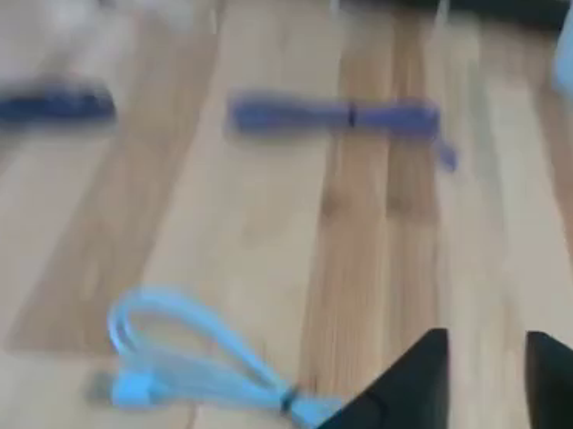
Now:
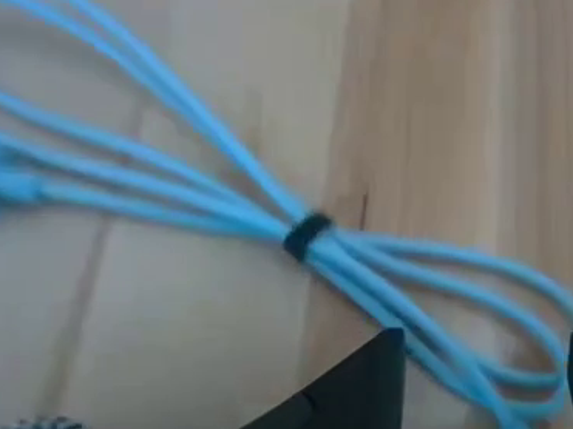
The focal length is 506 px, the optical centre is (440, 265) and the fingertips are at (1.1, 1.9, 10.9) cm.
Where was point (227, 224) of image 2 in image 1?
[252, 400]
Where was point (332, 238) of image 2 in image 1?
[301, 399]
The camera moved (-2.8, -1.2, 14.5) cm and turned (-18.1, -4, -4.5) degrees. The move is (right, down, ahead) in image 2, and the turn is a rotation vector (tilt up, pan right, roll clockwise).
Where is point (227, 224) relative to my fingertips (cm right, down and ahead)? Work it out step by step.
Same point in image 1: (252, 400)
Lens distortion: small
With the camera's turn undone = (252, 400) rotated by (18.1, 4, 4.5) degrees = (293, 223)
Shift in x = 293 - 227 = 66 px
Pixels from centre = 293 - 440 = -147 px
Depth = (focal length × move right - pixels from centre × move ahead) / shift = (506 × (-2.8) - (-147) × 14.5) / 66 = (-1416.8 - (-2131.5)) / 66 = 714.7 / 66 = 10.8 cm
Right of the camera = (x - centre x) × depth / focal length = (227 - 440) × 10.8 / 506 = -4.5 cm
Down from the camera = (y - centre y) × depth / focal length = (224 - 265) × 10.8 / 506 = -0.9 cm
From the fingertips = (right, down, depth) - fingertips = (-4.5, -0.9, 10.8) - (1.1, 1.9, 10.9) = (-5.6, -2.8, -0.1) cm
Between the fingers? no
